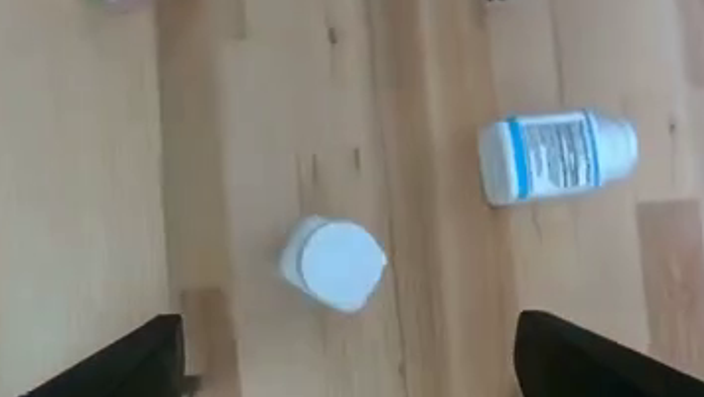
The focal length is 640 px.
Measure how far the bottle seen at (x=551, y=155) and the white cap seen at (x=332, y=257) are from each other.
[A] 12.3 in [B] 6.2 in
[B]

